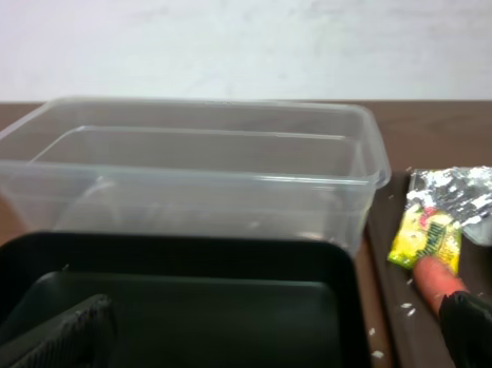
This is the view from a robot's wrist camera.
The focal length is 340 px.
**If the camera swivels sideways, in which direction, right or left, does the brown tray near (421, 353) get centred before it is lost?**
right

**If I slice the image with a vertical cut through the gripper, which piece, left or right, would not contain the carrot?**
left

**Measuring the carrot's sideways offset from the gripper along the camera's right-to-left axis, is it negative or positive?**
negative

